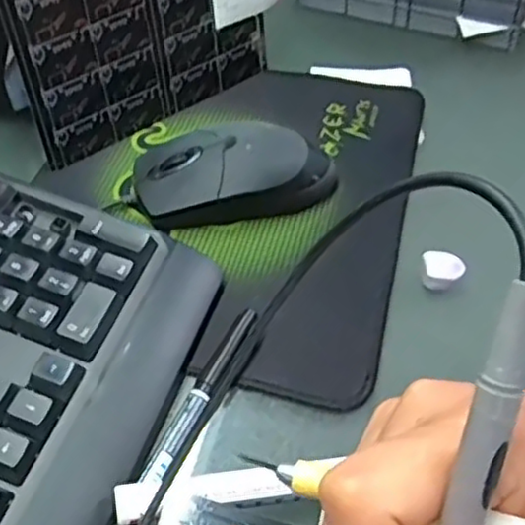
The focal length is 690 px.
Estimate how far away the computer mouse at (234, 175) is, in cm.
37.8
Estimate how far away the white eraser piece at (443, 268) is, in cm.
35.9
